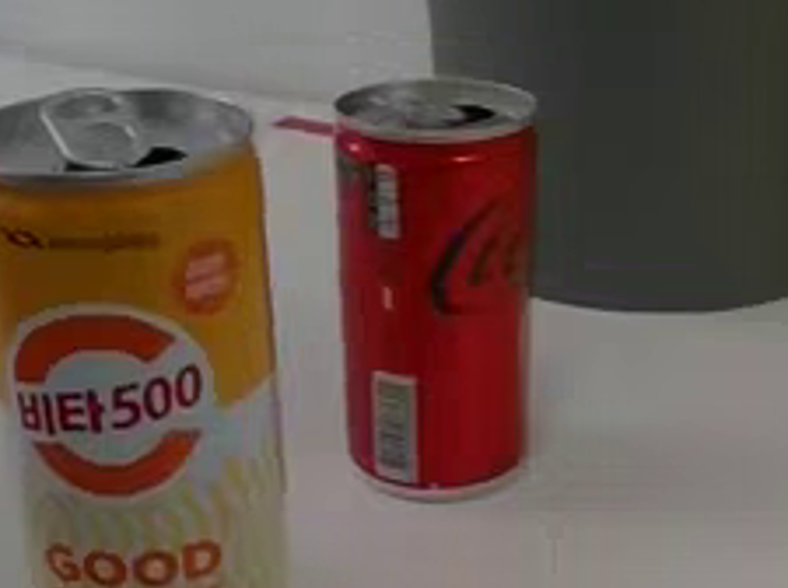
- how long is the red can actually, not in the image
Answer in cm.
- Approx. 11.3 cm.
